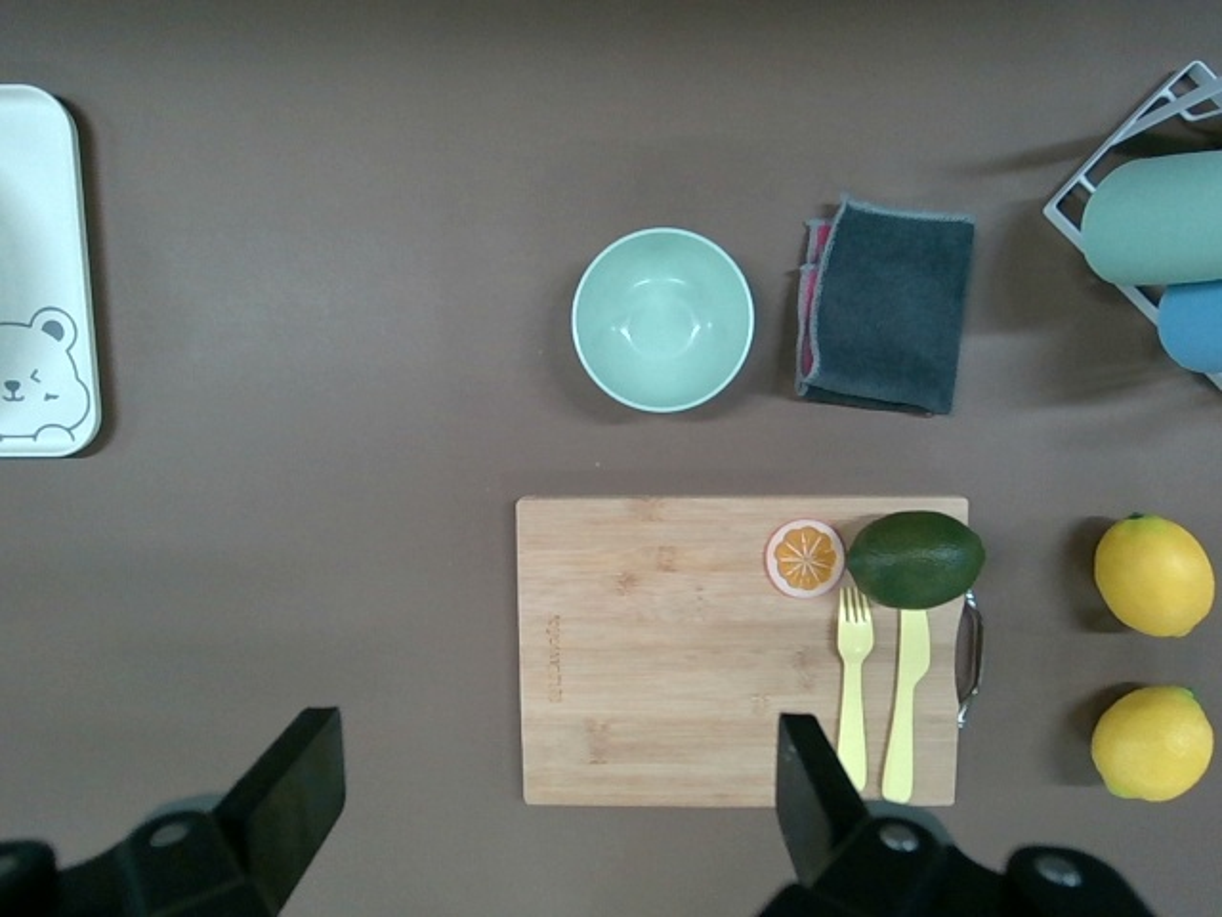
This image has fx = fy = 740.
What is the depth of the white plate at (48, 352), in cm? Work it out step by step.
Real size ≈ 26.2 cm
Edge pixels: (49, 96), (49, 455)
Size in the image = 455 - 96 = 359 px
Distance from the camera = focal length · real size / size in the image = 740 · 26.2 / 359 = 54.0 cm
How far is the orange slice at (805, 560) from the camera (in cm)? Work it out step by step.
Real size ≈ 5.6 cm
Edge pixels: (805, 520), (805, 597)
Size in the image = 597 - 520 = 77 px
Distance from the camera = focal length · real size / size in the image = 740 · 5.6 / 77 = 53.8 cm
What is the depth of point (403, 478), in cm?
55.6
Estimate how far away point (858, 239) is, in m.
0.51
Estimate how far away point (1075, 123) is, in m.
0.52
